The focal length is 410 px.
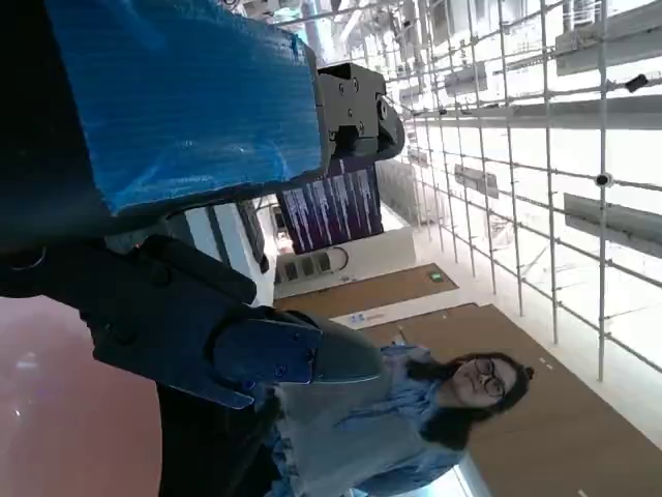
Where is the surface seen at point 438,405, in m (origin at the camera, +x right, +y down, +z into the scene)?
(0.317, 0.451, 1.180)

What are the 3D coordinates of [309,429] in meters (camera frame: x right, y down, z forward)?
(-0.056, 0.499, 1.133)

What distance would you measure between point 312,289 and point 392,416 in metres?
3.715

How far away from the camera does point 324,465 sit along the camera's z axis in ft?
3.655

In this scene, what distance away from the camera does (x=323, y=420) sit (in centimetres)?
114.2

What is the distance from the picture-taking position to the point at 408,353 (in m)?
1.324

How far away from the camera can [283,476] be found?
44.16 inches

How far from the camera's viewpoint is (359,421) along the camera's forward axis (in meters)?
1.142

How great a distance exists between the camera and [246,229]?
1.184 m

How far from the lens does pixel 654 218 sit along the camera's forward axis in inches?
98.31

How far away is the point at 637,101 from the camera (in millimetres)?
2358

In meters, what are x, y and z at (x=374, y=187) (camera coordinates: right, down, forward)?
(0.154, -0.214, 1.382)

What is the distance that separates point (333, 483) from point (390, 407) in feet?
0.848

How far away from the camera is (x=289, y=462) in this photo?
1.117 meters
